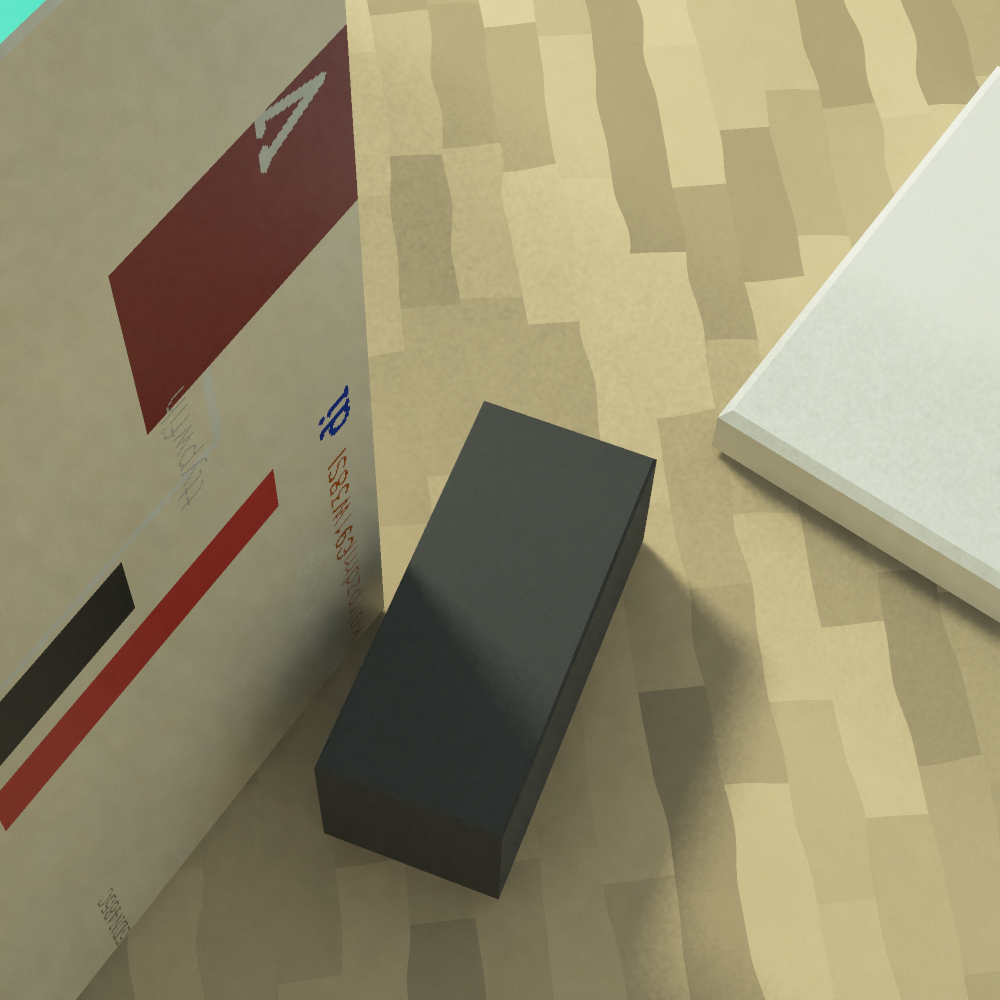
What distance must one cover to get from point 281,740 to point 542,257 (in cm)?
12.2

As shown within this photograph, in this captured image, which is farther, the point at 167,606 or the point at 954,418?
the point at 954,418

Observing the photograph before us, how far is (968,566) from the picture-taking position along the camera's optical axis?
39.8 cm

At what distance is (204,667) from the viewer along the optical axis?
0.336 m

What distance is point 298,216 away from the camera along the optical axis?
27.9 centimetres

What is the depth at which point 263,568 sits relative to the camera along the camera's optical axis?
0.336 metres

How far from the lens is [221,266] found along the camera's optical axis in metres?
0.266

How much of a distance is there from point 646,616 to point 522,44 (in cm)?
14.6

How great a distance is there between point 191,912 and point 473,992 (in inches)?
2.07

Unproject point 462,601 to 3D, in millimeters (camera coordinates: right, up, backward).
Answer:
(-7, -18, -371)

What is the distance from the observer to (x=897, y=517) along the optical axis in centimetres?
40.2

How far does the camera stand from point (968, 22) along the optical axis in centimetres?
48.2

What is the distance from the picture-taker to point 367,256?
1.465 feet

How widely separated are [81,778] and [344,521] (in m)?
0.068

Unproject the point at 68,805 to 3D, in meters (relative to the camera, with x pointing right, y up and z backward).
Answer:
(-0.065, -0.046, -0.317)

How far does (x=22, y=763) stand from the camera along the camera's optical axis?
0.293 m

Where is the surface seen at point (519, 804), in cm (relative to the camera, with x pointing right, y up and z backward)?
(0.3, -5.2, -35.8)

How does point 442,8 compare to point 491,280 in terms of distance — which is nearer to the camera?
point 491,280

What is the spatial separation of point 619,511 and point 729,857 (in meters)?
0.066

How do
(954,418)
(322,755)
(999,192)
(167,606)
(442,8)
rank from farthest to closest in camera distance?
(442,8) → (999,192) → (954,418) → (322,755) → (167,606)

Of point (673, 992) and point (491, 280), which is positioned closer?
point (673, 992)

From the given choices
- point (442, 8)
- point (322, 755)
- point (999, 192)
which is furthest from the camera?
point (442, 8)
